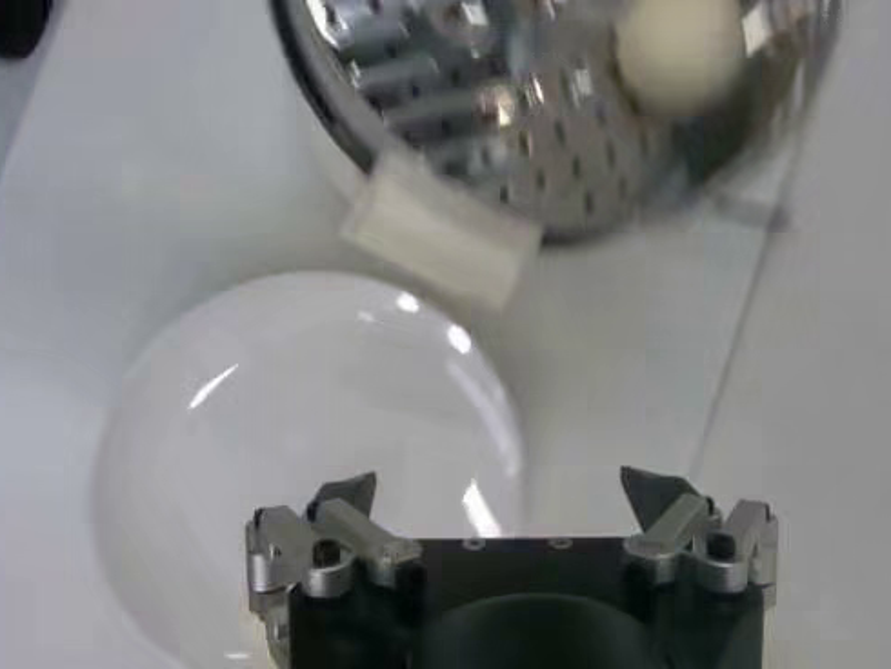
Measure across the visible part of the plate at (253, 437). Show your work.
Physical span ≈ 30.2 cm
Edge pixels: (100, 543), (480, 352)
Apparent span = √((480 − 100)² + (543 − 352)²) = 425 px
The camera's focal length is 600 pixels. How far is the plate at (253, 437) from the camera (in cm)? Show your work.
Depth = focal length × physical span / apparent span = 600 × 30.2 / 425 = 42.6 cm
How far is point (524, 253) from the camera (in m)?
0.293
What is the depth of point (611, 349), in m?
0.526
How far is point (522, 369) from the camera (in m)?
0.506
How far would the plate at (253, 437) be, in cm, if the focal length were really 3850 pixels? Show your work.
Depth = focal length × physical span / apparent span = 3850 × 30.2 / 425 = 273.6 cm
